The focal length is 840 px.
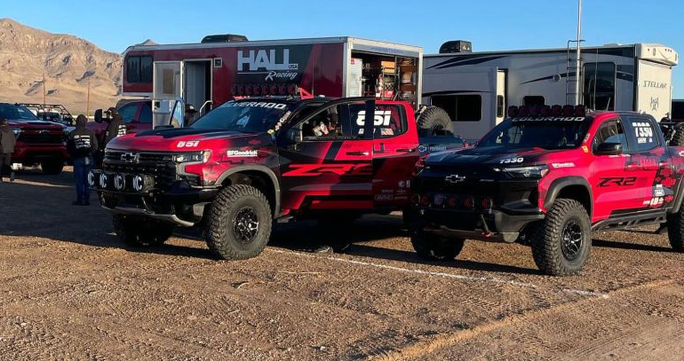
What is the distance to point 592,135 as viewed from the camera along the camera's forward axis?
365 inches

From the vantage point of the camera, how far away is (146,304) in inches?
283

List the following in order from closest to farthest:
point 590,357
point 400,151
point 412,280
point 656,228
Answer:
point 590,357, point 412,280, point 400,151, point 656,228

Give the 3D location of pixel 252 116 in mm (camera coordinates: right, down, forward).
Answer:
(-1106, -793, 10403)

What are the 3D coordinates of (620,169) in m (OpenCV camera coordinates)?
(3.16, -0.12, 9.49)

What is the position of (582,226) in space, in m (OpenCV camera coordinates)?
(2.54, 0.49, 8.86)

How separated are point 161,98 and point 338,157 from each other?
30.9ft

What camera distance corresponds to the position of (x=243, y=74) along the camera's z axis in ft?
56.6

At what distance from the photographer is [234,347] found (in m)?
5.98

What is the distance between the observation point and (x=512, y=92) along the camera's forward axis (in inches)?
770

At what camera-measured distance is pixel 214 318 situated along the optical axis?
266 inches

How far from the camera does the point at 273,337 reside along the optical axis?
20.5ft

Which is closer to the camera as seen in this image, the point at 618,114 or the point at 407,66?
the point at 618,114

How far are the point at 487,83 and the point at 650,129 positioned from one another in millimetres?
9288

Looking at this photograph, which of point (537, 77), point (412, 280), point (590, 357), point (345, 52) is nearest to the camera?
point (590, 357)

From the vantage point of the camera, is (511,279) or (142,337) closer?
(142,337)

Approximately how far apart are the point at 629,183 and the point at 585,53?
903 centimetres

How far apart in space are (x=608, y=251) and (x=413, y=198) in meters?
3.03

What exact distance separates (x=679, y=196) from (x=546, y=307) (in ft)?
13.4

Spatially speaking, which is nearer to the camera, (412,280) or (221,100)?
(412,280)

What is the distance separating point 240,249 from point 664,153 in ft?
17.3

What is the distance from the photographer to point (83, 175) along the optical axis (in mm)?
14577

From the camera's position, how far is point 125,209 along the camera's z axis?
9.31 m
